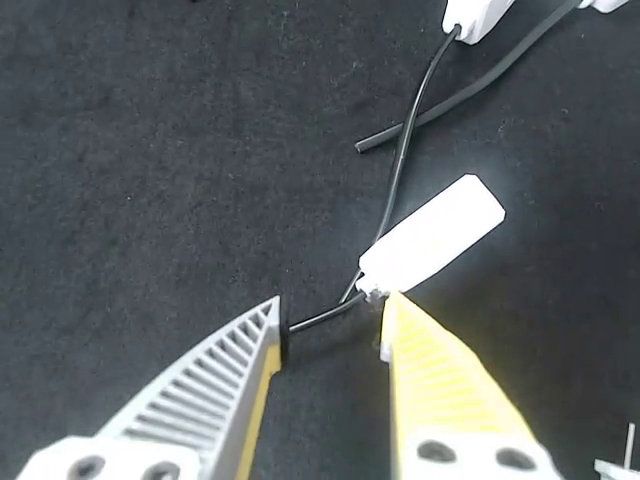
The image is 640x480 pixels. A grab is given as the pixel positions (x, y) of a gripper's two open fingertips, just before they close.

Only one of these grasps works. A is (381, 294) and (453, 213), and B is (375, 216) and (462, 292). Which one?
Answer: B

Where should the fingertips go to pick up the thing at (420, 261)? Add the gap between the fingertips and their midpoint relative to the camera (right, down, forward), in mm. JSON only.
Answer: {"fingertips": [[383, 210], [456, 299]], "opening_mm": 44, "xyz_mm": [42, 7, 175]}

